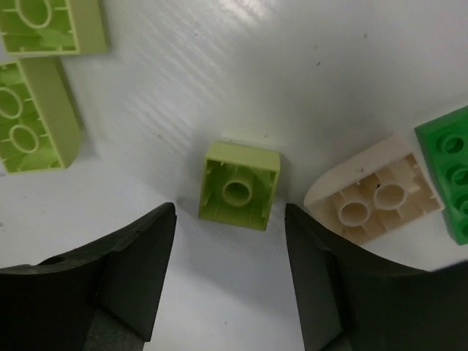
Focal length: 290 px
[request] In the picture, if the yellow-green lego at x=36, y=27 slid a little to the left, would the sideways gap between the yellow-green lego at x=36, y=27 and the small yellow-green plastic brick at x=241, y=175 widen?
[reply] yes
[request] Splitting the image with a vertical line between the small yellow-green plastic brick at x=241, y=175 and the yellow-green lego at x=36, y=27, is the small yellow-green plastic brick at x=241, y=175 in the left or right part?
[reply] right
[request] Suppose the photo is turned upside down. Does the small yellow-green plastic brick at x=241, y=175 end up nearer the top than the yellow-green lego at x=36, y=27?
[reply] yes
